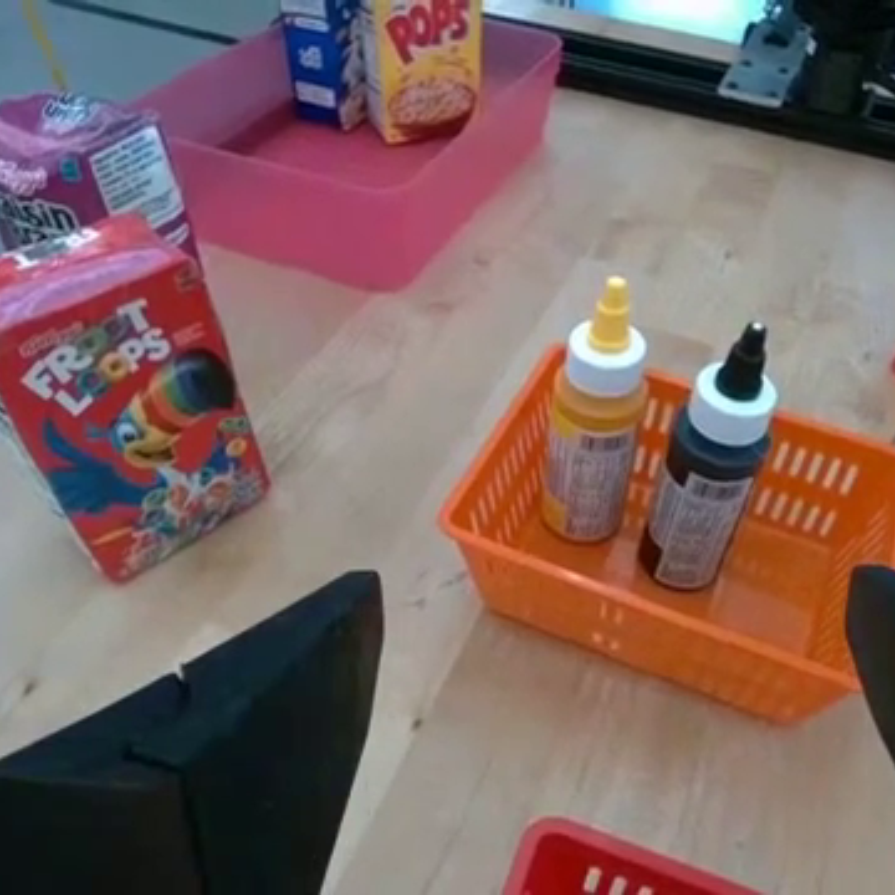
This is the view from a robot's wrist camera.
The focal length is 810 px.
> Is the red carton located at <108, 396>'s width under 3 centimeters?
no
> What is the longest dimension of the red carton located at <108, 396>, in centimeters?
12.6 centimeters
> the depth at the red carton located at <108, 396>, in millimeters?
270 millimeters
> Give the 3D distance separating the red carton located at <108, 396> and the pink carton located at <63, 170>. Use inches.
4.2 inches
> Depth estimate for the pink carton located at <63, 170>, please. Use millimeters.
309 millimeters
